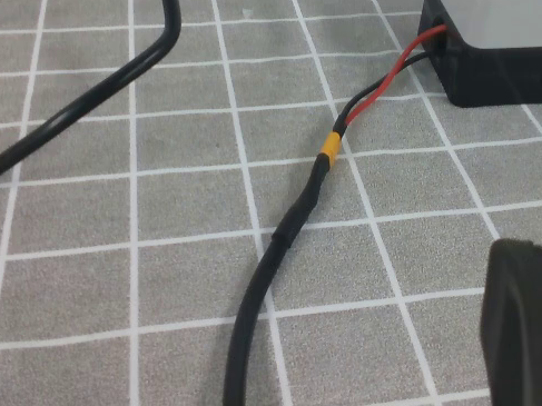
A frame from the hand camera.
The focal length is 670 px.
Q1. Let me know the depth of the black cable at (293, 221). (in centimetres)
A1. 27.1 centimetres

